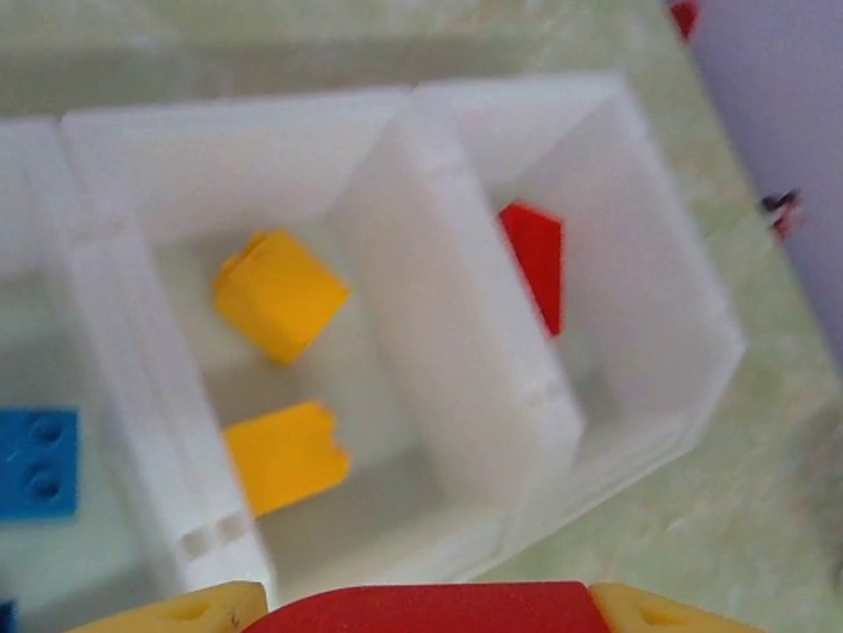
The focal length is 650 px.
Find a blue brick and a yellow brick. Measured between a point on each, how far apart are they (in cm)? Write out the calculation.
Blue brick: pixel (12, 471), depth ≈ 18.2 cm
Yellow brick: pixel (278, 295), depth ≈ 24.2 cm
Offset in the image plane ≈ 8.6 cm
Depth offset = 24.2 - 18.2 = 6.0 cm
Straight-line distance = sqrt(offset in the image plane^2 + depth offset^2) = sqrt(8.6^2 + 6.0^2) = 10.5 cm
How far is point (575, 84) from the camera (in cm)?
28.6
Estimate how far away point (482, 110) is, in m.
0.259
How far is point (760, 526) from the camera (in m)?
0.378
